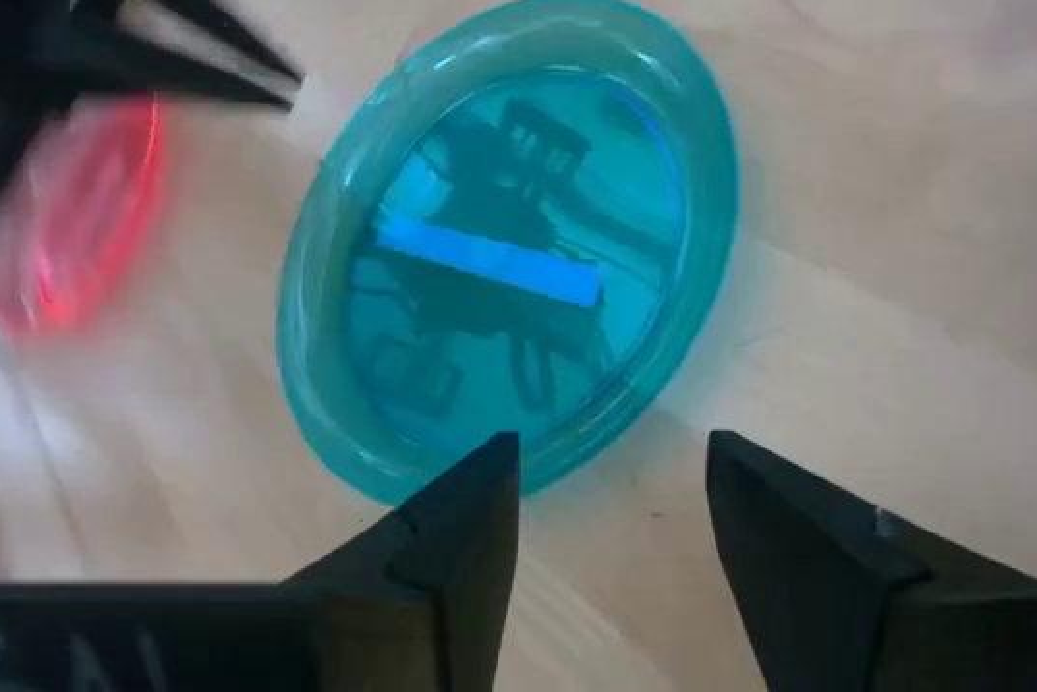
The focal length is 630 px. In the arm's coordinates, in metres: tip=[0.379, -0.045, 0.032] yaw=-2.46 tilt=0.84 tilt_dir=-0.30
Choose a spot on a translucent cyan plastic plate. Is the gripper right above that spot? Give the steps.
Translucent cyan plastic plate: pixel (506, 254)
Going straight down, the gripper lands at: (695, 479)
Offset right in the picture ≈ -0.053 m
Offset up in the picture ≈ 0.069 m
Picture right, in the arm's axes = (cos(yaw), sin(yaw)) = (cos(-2.46), sin(-2.46)) = (-0.777, -0.630)
Picture up, in the arm's axes = (-sin(yaw), cos(yaw)) = (0.630, -0.777)
Move = offset right × picture right + offset up × picture up = -0.053 × (-0.777, -0.630) + 0.069 × (0.630, -0.777) = (0.085, -0.020) m
New position = tip + move = (0.379, -0.045) + (0.085, -0.020) = (0.464, -0.065) m
Distance to move = √(0.085² + (-0.020)²) = 0.087 m
Lined up (within 0.02 m)? 0.087 ≥ 0.02, so no
